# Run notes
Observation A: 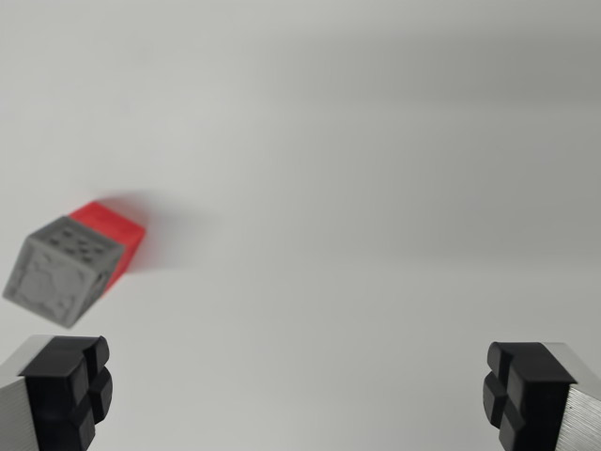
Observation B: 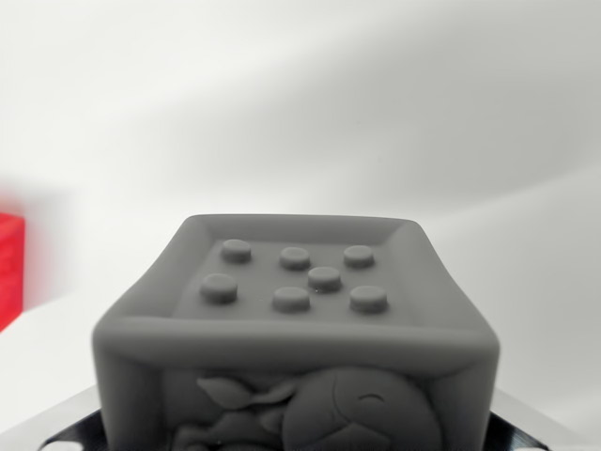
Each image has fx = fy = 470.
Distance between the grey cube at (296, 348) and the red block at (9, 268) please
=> roughly 212mm
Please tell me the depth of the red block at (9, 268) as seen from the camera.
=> roughly 228mm
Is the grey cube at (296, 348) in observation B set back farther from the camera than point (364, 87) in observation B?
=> no
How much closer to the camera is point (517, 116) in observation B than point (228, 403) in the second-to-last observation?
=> 280mm
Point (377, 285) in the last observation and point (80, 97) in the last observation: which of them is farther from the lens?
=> point (80, 97) in the last observation
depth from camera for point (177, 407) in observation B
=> roughly 72mm
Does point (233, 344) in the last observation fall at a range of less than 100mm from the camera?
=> yes
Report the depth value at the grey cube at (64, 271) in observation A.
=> roughly 344mm
